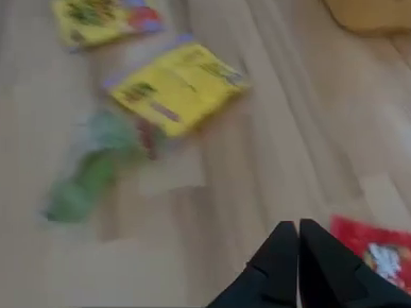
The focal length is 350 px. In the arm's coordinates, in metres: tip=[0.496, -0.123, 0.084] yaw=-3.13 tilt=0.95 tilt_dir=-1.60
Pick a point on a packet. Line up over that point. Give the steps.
Packet: pixel (395, 261)
Where the gripper would land: (265, 303)
Error right in the picture ≈ 0.074 m
Error up in the picture ≈ 0.023 m
Picture right, in the arm's axes = (cos(yaw), sin(yaw)) = (cos(-3.13), sin(-3.13)) = (-1.000, -0.012)
Picture up, in the arm's axes = (-sin(yaw), cos(yaw)) = (0.012, -1.000)
Move = error right · picture right + error up · picture up = 0.074 · (-1.000, -0.012) + 0.023 · (0.012, -1.000) = (-0.074, -0.024) m
New position = tip + move = (0.496, -0.123) + (-0.074, -0.024) = (0.422, -0.147) m
Distance to move = √((-0.074)² + (-0.024)²) = 0.078 m
Lined up before moving (within 0.02 m)? 0.078 ≥ 0.02, so no
